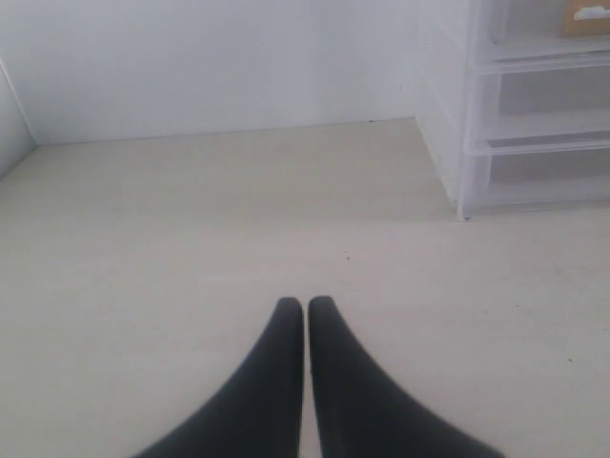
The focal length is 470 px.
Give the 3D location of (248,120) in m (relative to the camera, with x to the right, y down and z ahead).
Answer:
(-0.081, -0.128, 0.691)

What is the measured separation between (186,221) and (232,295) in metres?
0.14

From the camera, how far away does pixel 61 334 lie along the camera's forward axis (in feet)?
1.26

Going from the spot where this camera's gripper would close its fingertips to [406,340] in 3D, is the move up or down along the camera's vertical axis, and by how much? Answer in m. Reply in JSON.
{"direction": "down", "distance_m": 0.066}

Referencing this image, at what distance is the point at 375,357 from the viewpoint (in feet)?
1.10

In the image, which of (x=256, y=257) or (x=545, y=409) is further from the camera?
(x=256, y=257)

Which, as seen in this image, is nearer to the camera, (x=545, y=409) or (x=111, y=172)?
(x=545, y=409)

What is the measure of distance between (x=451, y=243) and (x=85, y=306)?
0.33 meters

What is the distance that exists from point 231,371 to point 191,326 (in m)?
0.06

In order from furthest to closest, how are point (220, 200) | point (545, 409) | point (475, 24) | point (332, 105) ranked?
point (332, 105) → point (220, 200) → point (475, 24) → point (545, 409)

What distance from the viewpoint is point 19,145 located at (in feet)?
2.27

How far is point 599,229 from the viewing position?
43.9 cm

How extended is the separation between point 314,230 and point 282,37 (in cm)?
29.3

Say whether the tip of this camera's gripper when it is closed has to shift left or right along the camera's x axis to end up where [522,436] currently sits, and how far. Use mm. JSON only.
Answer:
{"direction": "right", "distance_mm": 128}

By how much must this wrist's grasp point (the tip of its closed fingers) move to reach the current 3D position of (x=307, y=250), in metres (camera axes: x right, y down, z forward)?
(0.002, 0.009, 0.329)

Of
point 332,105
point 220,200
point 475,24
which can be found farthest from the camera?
point 332,105

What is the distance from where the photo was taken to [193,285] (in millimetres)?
420

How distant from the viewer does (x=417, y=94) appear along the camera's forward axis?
64.0cm

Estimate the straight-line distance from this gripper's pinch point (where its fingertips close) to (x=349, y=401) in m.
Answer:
0.05

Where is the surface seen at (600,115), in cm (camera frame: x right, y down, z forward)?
(26.4, -8.1, 42.1)

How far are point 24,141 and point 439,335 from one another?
65.6 cm

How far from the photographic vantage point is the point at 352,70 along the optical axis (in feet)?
2.12

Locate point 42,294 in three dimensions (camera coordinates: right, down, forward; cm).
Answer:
(-23.5, 7.8, 42.8)

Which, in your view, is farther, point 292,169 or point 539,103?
point 292,169

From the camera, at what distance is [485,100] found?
16.31 inches

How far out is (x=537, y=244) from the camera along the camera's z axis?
0.43 m

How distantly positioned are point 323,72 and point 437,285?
0.37 meters
